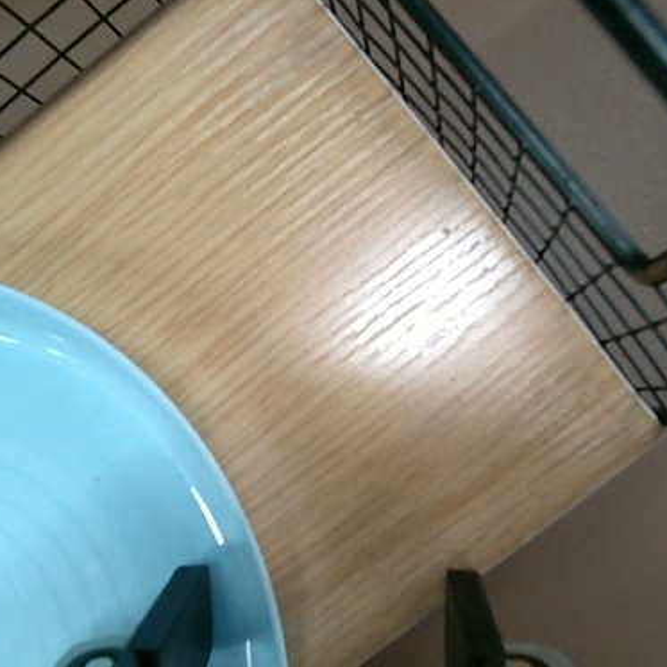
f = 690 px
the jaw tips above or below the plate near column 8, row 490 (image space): Below.
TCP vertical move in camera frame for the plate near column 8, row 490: Up.
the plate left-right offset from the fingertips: Left 0.076m.
